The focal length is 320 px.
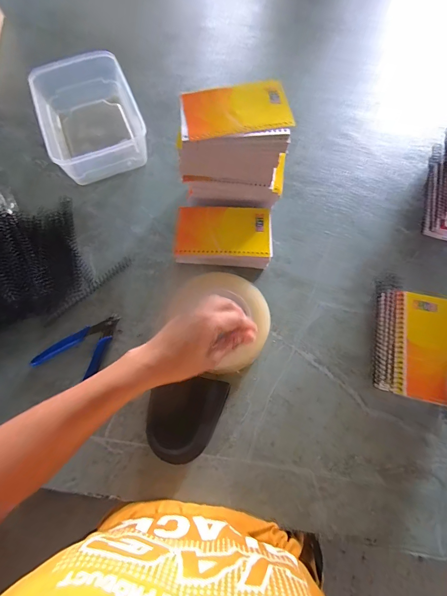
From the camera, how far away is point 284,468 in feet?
1.317

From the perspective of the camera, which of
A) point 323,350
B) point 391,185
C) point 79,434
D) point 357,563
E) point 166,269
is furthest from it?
point 357,563

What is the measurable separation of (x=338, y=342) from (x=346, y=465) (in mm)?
157

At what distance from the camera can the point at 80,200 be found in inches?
21.63

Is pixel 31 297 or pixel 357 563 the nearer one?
pixel 31 297

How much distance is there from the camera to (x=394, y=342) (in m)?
0.395

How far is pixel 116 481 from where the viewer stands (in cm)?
40.7

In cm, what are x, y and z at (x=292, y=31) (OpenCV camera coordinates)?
(24.0, -92.9, 111.3)

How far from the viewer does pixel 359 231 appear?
1.713ft

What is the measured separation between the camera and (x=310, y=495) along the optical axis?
0.391 metres

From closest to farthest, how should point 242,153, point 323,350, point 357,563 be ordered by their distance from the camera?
1. point 242,153
2. point 323,350
3. point 357,563

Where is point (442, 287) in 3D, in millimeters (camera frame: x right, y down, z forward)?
(326, -16, 476)

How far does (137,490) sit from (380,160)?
652 millimetres

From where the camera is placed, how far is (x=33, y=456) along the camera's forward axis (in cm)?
28.3

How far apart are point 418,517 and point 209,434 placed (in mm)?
266

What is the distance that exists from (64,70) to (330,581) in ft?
5.117

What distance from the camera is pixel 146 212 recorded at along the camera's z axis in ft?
1.790

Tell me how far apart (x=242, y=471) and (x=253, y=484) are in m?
0.019

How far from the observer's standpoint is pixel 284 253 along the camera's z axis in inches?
19.66

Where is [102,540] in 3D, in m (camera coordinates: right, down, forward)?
(-0.089, 0.179, 0.235)

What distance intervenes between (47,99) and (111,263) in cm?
35.7

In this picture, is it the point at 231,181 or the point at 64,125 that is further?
the point at 64,125

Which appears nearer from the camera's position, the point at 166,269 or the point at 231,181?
the point at 231,181
